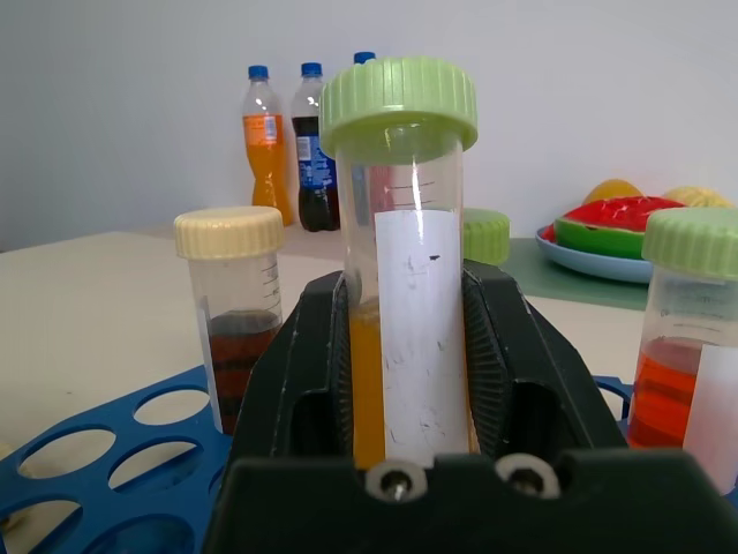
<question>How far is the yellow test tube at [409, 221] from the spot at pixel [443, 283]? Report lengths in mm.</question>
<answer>approx. 13 mm</answer>
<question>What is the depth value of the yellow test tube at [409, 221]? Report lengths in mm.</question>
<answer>approx. 85 mm</answer>
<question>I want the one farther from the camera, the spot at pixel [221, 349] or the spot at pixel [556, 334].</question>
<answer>the spot at pixel [221, 349]</answer>
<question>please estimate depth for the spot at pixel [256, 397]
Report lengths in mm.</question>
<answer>approx. 66 mm</answer>
